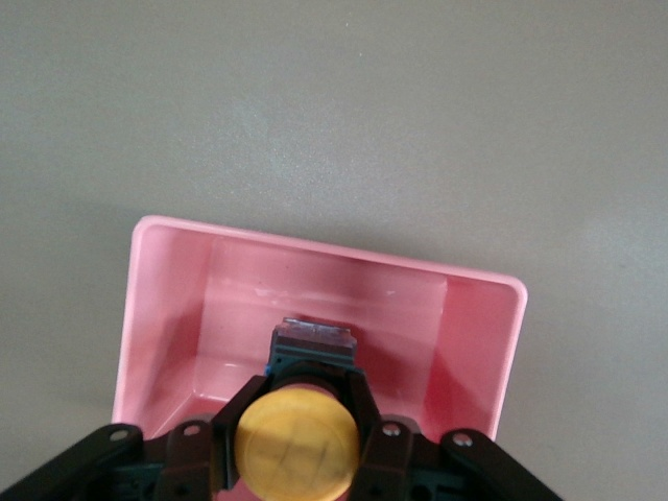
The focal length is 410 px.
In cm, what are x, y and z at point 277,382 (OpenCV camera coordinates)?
(-2.2, 4.8, 14.7)

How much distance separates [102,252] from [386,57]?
0.589 ft

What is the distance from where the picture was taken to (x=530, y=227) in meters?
0.214

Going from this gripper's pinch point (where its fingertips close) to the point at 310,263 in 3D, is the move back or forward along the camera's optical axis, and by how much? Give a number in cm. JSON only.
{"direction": "forward", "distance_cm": 4.9}

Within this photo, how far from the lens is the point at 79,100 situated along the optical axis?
205mm

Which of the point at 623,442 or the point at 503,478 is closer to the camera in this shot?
the point at 503,478

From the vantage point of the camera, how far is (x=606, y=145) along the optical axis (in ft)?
0.690

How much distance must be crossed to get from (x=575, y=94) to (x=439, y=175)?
0.082 m

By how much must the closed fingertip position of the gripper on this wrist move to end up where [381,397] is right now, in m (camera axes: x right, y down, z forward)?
(0.035, 0.020, 0.057)

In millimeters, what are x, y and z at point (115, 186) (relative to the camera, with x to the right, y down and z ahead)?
(-116, -34, 210)

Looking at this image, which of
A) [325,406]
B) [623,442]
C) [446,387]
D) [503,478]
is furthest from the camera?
[623,442]

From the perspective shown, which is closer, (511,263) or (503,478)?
(503,478)

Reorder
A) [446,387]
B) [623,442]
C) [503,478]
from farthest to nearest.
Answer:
1. [623,442]
2. [446,387]
3. [503,478]

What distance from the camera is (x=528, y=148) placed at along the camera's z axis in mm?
210

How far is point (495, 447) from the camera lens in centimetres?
10.8

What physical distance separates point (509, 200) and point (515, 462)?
14.5cm

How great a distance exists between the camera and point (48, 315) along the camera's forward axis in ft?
0.709

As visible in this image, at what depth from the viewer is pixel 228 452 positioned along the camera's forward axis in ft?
0.353

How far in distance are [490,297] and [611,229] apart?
9.7 cm

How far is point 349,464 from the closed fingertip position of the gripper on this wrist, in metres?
0.047

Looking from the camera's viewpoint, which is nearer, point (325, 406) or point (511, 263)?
point (325, 406)

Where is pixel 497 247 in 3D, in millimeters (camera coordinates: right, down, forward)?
(86, -2, 215)

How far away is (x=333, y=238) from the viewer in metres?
0.213

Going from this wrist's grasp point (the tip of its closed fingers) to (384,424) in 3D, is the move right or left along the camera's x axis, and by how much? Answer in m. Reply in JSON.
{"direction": "right", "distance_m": 0.025}

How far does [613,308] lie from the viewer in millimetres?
219

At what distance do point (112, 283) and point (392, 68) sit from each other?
7.31 inches

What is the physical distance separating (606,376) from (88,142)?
1.006ft
